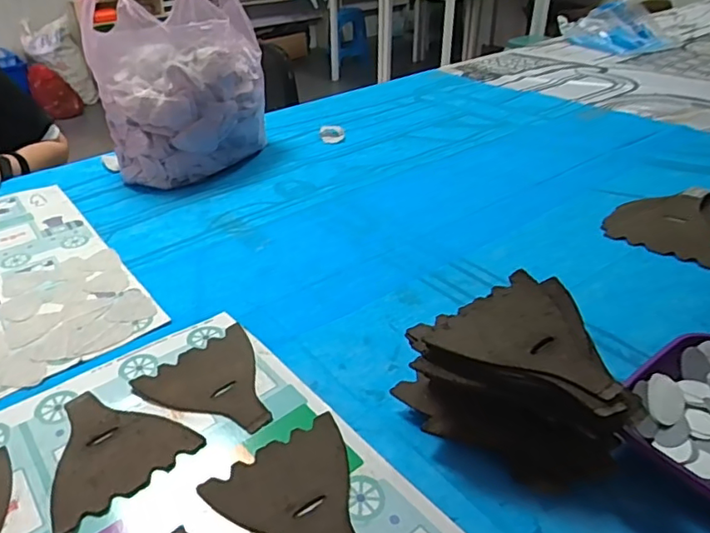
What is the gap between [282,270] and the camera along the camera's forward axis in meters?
0.726

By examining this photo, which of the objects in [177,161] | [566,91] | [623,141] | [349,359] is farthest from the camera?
[566,91]

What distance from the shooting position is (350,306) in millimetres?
659

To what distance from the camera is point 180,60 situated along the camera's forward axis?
0.910 m

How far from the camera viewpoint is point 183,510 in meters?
0.434

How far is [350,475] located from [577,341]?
22.0cm

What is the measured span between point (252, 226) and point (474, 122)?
60.9 cm

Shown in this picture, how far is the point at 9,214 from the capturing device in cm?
85.6

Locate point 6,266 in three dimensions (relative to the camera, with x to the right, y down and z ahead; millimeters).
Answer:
(-489, 1, 733)

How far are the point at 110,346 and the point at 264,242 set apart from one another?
26.1 cm

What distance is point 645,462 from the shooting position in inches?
18.00

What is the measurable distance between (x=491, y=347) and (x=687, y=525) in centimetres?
19.1

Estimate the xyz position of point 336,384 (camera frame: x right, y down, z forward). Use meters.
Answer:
(-0.019, 0.117, 0.552)

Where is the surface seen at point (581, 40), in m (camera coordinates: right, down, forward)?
(0.691, -0.695, 1.726)

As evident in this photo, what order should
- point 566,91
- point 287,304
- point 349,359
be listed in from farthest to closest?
point 566,91, point 287,304, point 349,359

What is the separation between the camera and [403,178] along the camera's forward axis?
0.964m

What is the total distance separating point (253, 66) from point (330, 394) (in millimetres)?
684

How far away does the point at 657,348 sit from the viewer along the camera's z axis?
611 millimetres

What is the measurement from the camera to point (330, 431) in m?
0.500

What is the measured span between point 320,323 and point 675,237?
53.4cm

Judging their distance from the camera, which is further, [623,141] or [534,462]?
[623,141]

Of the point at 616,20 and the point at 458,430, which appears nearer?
the point at 458,430

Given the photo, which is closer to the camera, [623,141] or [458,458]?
[458,458]
